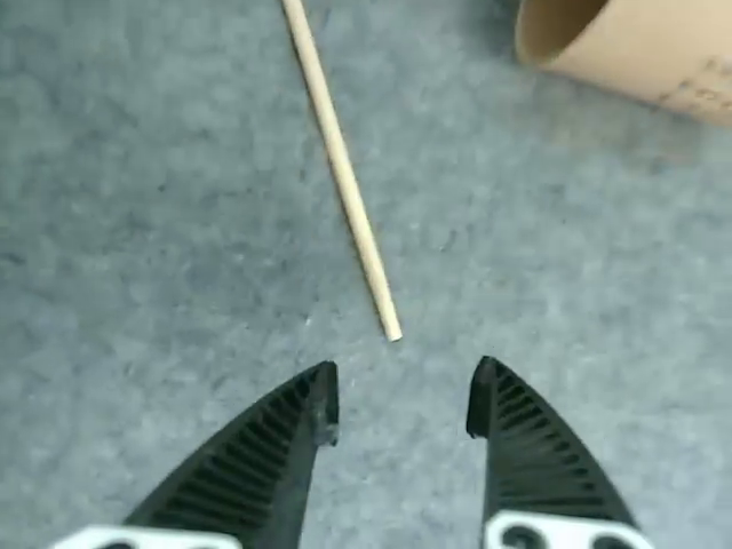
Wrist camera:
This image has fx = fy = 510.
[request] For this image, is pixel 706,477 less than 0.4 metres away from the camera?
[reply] yes
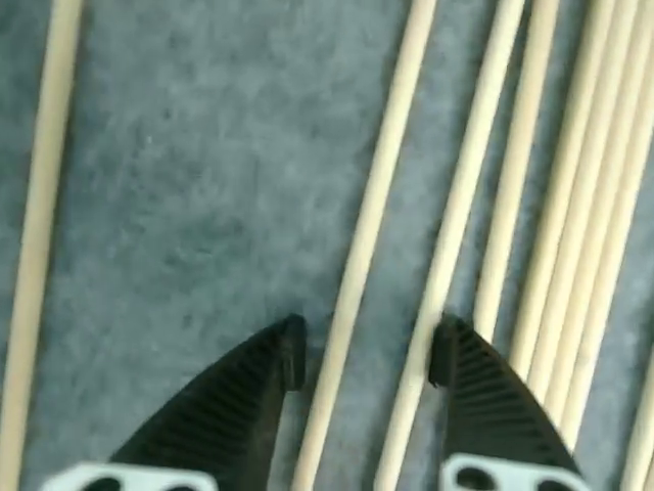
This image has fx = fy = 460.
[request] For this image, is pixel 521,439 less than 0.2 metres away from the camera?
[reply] yes
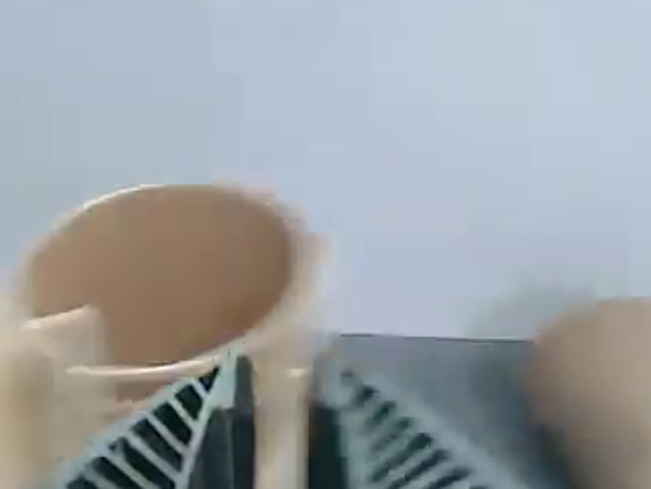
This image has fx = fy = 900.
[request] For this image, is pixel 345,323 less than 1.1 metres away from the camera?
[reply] yes
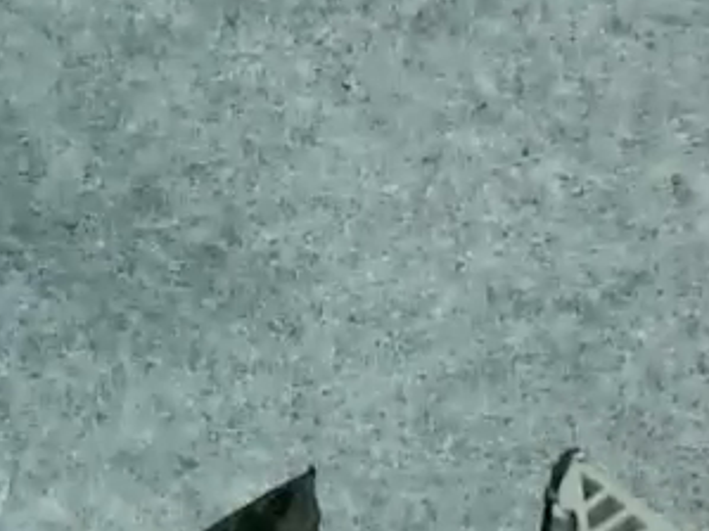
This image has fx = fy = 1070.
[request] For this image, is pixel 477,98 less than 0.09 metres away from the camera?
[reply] no
